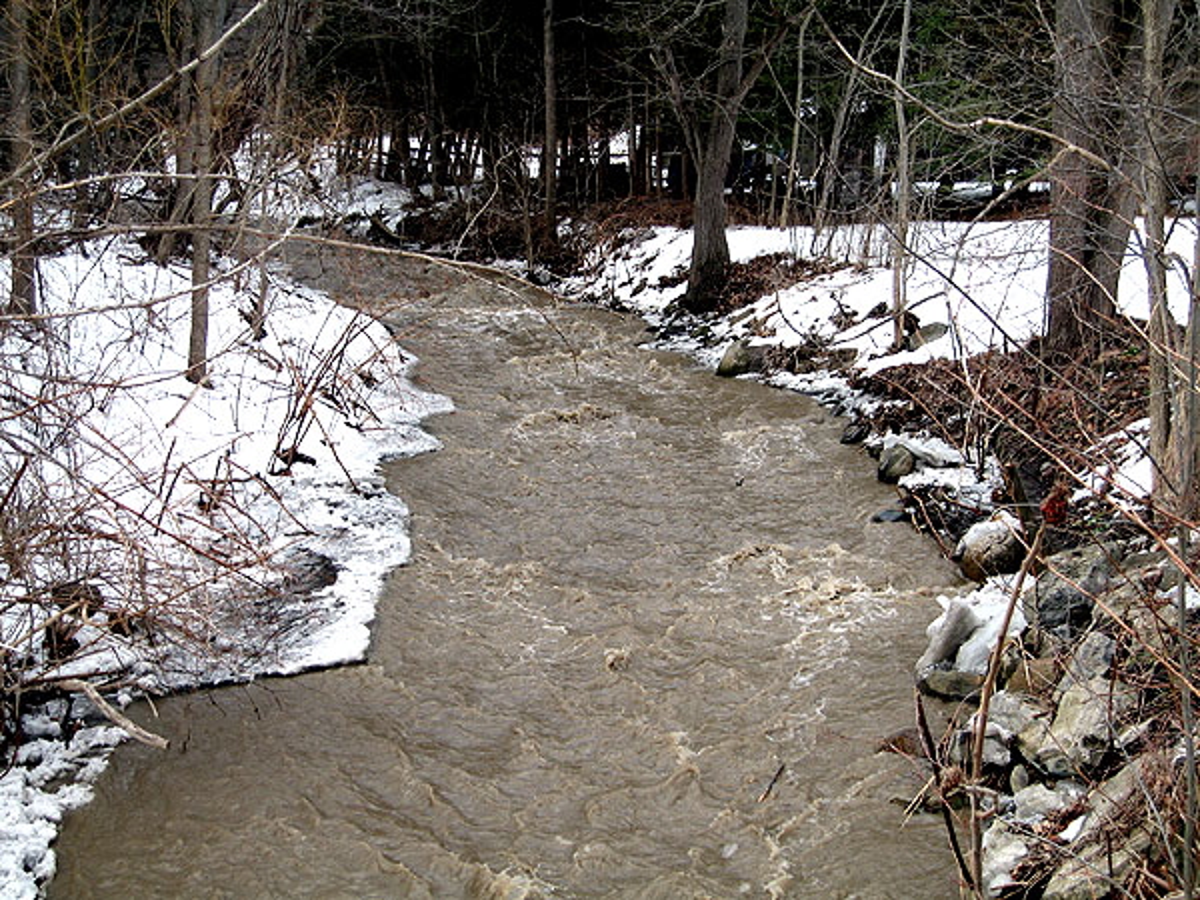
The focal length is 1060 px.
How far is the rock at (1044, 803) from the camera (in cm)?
511.3
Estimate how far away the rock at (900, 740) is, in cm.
612.9
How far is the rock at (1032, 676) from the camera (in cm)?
624.6
